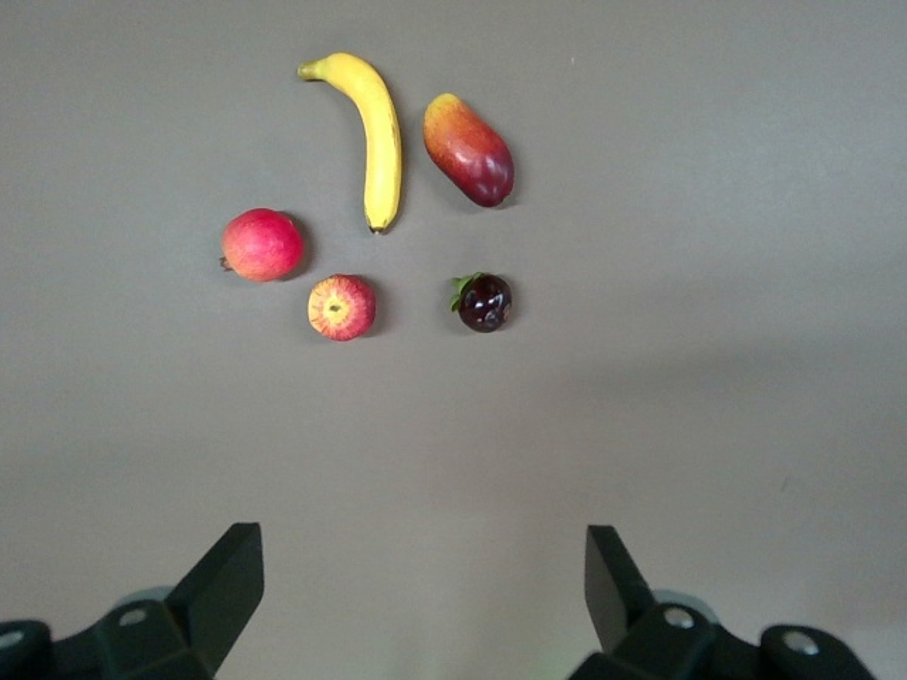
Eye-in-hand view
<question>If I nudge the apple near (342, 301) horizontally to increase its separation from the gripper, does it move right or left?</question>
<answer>left</answer>
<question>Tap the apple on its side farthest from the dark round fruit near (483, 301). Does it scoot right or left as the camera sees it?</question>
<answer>right</answer>
